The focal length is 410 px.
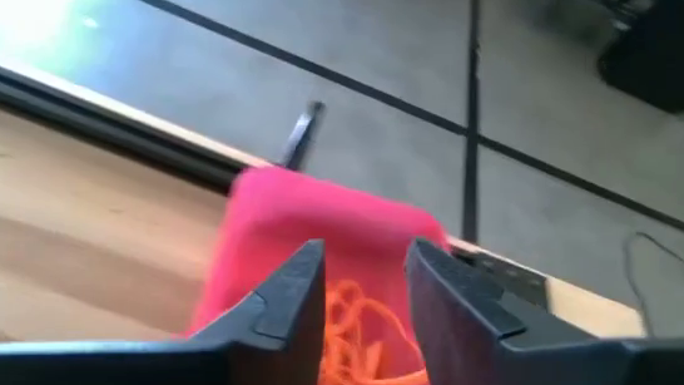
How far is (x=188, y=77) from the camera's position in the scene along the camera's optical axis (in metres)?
1.495

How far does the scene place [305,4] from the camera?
202.3 centimetres

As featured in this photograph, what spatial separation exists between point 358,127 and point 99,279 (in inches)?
57.73

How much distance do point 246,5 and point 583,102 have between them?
2.009 m

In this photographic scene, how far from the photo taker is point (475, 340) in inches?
2.61

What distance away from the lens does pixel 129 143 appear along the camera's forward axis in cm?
26.8

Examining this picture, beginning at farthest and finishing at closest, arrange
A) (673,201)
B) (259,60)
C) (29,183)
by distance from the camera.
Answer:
(673,201), (259,60), (29,183)

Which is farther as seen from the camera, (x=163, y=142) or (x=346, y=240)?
(x=163, y=142)

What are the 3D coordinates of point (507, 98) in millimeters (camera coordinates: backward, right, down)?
(-2165, 881, -501)

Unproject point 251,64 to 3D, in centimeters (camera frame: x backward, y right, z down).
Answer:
(-164.2, -37.1, -52.2)

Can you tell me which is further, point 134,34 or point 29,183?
point 134,34

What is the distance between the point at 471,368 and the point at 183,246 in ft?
0.733

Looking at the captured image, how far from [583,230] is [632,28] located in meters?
1.701

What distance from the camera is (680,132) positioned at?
2.668m

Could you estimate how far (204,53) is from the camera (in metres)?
1.591

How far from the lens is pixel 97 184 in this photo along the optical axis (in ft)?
0.846

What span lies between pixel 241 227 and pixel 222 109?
134.4 cm

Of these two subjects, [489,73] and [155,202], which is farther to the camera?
[489,73]

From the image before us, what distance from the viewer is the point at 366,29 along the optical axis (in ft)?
6.832

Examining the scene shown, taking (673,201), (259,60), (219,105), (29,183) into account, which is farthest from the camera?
(673,201)

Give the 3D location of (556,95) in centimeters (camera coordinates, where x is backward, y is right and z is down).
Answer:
(-237.0, 125.0, -56.3)

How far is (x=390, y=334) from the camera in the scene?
237 millimetres

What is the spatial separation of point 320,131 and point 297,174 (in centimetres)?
134.3
